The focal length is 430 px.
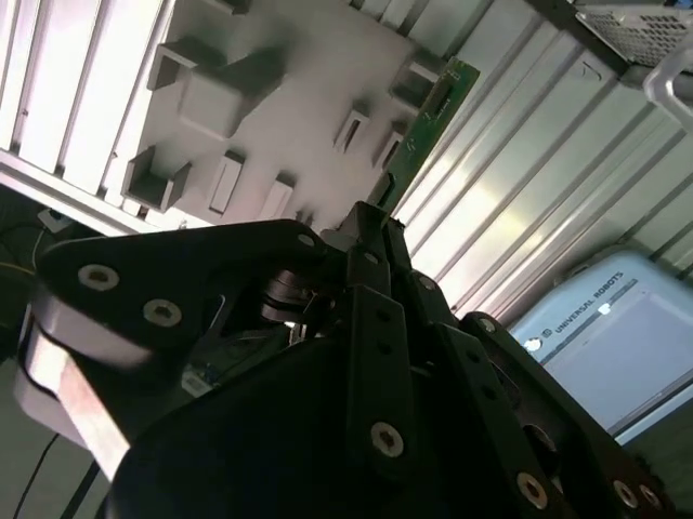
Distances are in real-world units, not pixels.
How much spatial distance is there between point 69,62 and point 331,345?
1.237 feet

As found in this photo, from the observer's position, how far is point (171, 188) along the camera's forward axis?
0.345 m

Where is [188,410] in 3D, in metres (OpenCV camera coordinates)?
(-0.023, 0.022, 0.062)

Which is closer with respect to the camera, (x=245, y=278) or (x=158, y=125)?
(x=245, y=278)

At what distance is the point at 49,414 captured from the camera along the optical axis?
3.08 inches

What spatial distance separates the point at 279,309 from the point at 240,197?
0.295 metres

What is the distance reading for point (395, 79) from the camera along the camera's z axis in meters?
0.332

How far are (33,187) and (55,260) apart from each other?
412 millimetres

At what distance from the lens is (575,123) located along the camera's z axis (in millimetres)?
351

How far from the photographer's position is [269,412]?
0.220ft

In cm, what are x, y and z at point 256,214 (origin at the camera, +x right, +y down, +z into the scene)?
(-8.1, -3.9, 39.0)

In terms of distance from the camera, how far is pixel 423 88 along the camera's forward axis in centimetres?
32.7

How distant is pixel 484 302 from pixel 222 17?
35.1 centimetres

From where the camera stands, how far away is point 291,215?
393 mm

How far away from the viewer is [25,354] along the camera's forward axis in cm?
7.5

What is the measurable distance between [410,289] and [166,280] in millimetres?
68

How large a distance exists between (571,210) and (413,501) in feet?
1.282

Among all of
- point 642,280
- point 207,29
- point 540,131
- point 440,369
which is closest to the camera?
point 440,369

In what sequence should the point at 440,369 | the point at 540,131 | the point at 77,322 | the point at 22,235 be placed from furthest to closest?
the point at 22,235, the point at 540,131, the point at 440,369, the point at 77,322

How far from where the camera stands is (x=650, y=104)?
13.42 inches

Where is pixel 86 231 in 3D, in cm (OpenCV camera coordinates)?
(-81.2, -7.9, 133.3)

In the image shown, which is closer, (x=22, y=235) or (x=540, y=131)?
(x=540, y=131)

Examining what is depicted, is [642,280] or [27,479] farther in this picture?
[27,479]
